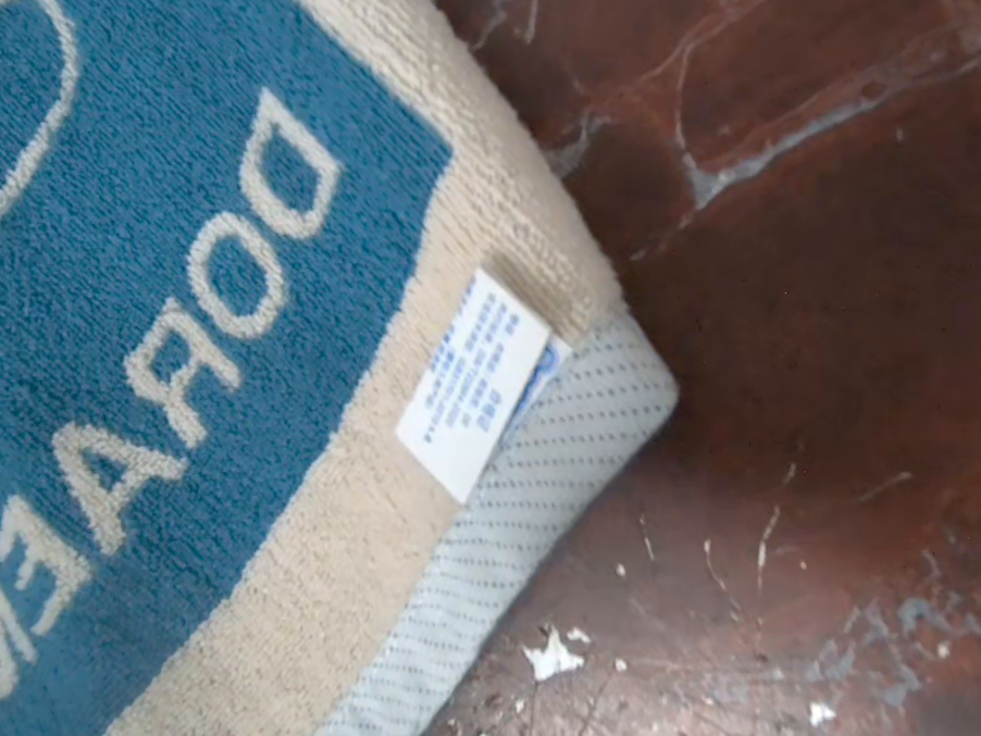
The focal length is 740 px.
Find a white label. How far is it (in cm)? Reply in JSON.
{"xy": [461, 409], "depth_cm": 12.2}
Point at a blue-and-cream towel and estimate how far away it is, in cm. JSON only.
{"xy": [62, 174], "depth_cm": 14.6}
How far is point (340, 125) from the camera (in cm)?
12.6
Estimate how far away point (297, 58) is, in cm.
12.7
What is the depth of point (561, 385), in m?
0.115
